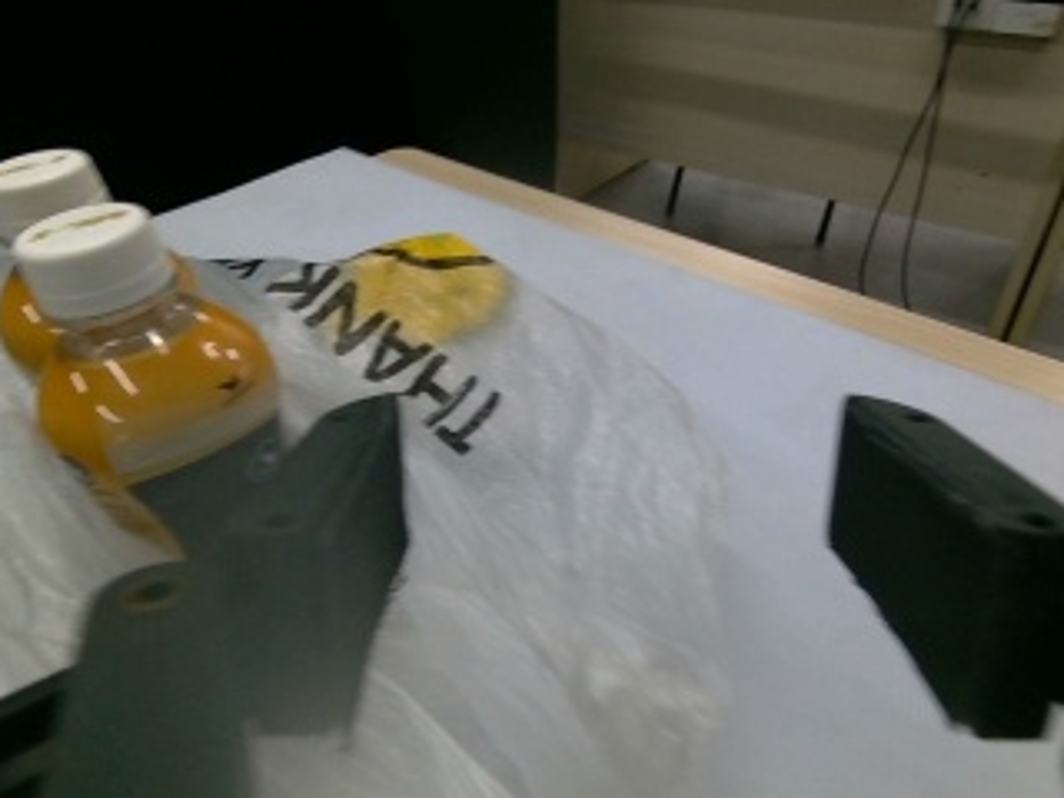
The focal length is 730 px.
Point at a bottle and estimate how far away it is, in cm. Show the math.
Pixel: (157, 380)
Edge pixels: (50, 444), (203, 301)
Size in the image = sqrt((203 - 50)**2 + (444 - 301)**2) = 209 px
Physical size ~ 5.1 cm
Distance = focal length * physical size / size in the image = 730 * 5.1 / 209 = 17.8 cm
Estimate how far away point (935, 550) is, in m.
0.08
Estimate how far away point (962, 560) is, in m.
0.07
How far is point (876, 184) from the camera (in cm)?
143.4
